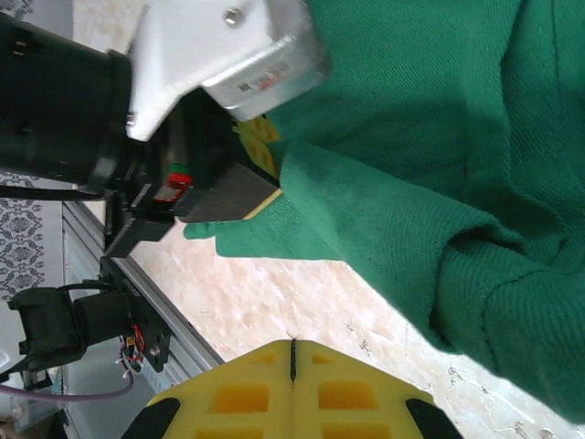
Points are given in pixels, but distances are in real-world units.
distance from the spot at column 468, row 304 to the spot at column 281, row 17? Answer in a sentence.
The estimated distance from the spot at column 281, row 17 to the spot at column 468, row 304 is 0.097 m.
Looking at this photo, would you say the spot at column 281, row 17 is nearer to the camera than the spot at column 182, row 389? Yes or no?
no
For this image, determine the depth of the spot at column 254, row 402. Answer in a sentence.
From where the picture was taken, the spot at column 254, row 402 is about 0.072 m away.
What's the camera's distance to the spot at column 577, row 144? Answer in a sentence.
The camera depth at the spot at column 577, row 144 is 0.138 m.
Could you check if the spot at column 518, row 136 is closer to the camera than 0.1 m? Yes or no?
no
How far from the spot at column 254, row 402 is the spot at column 182, row 389? Answer in a sentence.
A straight line from the spot at column 182, row 389 to the spot at column 254, row 402 would be 0.015 m long.
